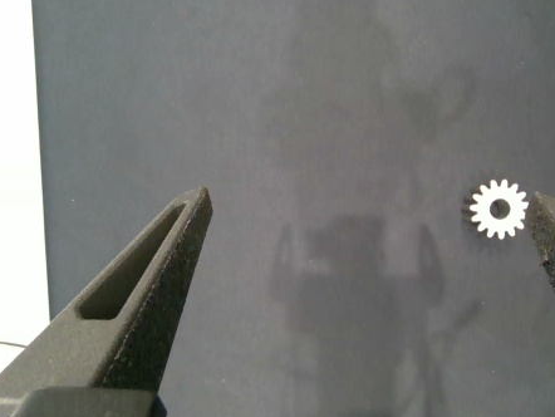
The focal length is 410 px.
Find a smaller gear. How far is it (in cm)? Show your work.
Pixel: (499, 207)
Edges: (491, 236), (504, 179)
Size in pixels = sqrt((504 - 491)^2 + (236 - 179)^2) = 58 px
Actual size: about 4.2 cm
Distance = focal length * actual size / size in pixels = 410 * 4.2 / 58 = 29.7 cm
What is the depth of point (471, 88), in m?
0.317
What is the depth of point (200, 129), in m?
0.327
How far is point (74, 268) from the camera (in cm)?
33.1
